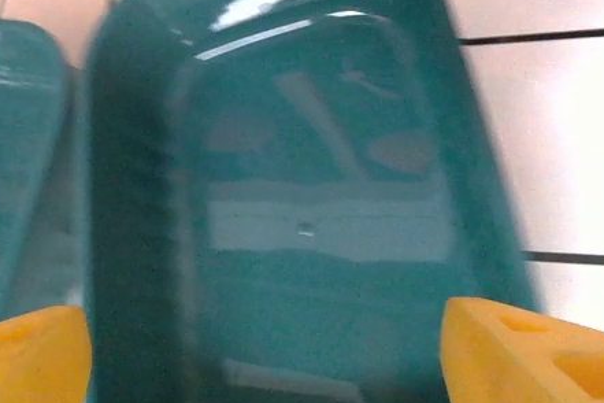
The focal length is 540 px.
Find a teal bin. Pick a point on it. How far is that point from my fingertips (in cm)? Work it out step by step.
Where the fingertips would meet: pixel (262, 330), depth: about 9.3 cm
Teal bin: pixel (292, 199), depth: about 26.2 cm
Forward = object depth - fingertip depth = 26.2 - 9.3 = 16.9 cm
Right of the fingertips: about 1.8 cm
Down from the fingertips: about -0.1 cm
Straight-line distance = sqrt(forward^2 + right^2 + down^2) = sqrt(16.9^2 + 1.8^2 + (-0.1)^2) = 17.0 cm
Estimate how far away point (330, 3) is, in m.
0.269
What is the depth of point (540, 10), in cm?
25.0
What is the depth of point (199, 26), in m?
0.286
